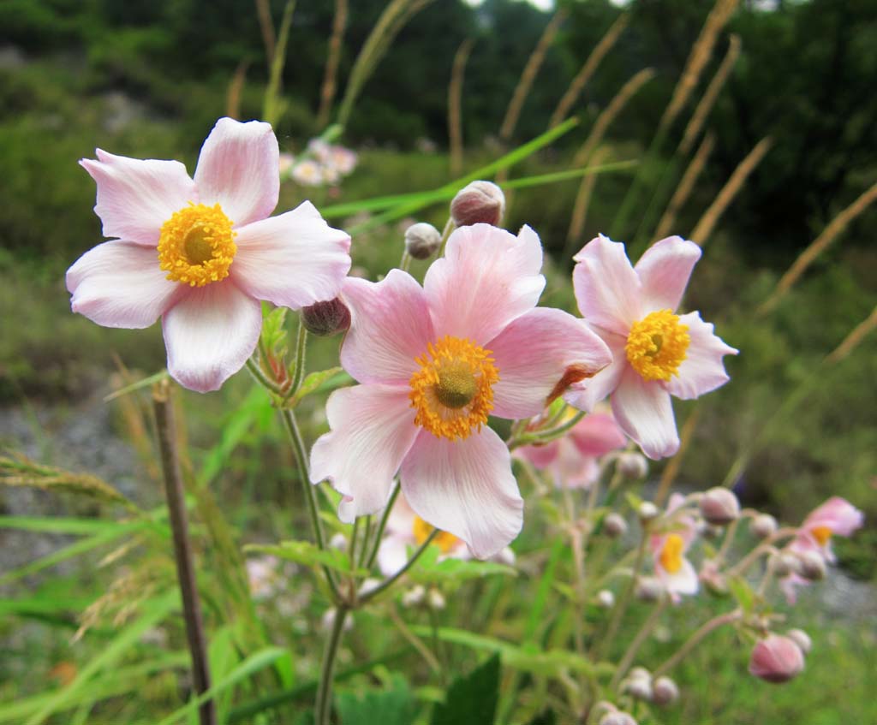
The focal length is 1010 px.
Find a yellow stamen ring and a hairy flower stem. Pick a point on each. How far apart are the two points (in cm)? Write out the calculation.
Yellow stamen ring: at (452, 388), depth ~ 20.2 cm
Hairy flower stem: at (697, 640), depth ~ 31.3 cm
Gap in the image plane ~ 11.2 cm
Depth gap = 31.3 - 20.2 = 11.1 cm
Distance = sqrt(gap in the image plane**2 + depth gap**2) = sqrt(11.2**2 + 11.1**2) = 15.8 cm
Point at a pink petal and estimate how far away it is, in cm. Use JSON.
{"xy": [363, 444], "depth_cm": 20.1}
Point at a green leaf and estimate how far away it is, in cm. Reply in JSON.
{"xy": [307, 555], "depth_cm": 21.4}
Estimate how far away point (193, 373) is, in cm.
18.6
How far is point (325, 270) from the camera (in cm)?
19.0
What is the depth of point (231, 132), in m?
0.203
